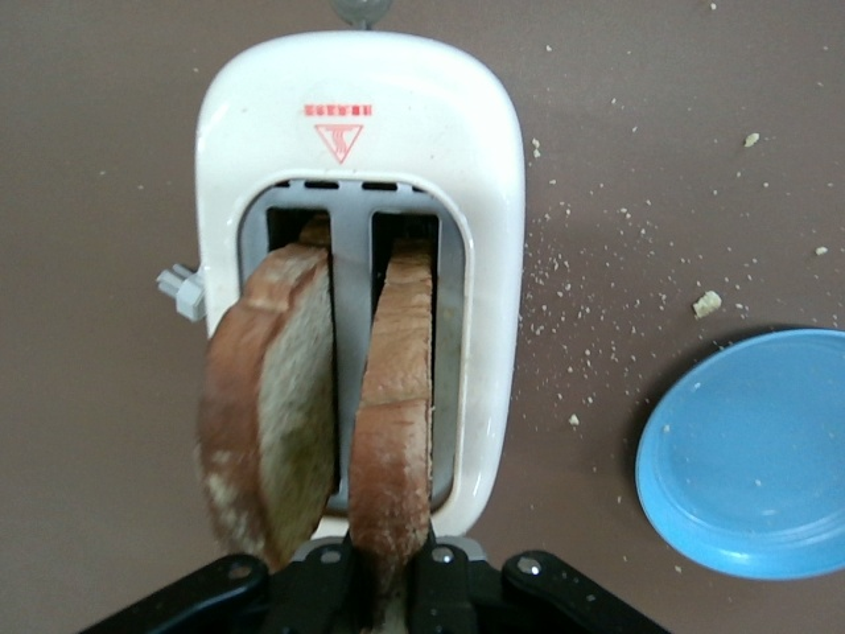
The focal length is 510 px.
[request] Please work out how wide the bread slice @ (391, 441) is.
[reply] 1.8cm.
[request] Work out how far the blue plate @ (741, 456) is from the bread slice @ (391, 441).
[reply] 35.4cm.
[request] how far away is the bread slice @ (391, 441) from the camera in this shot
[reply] 11.9cm.
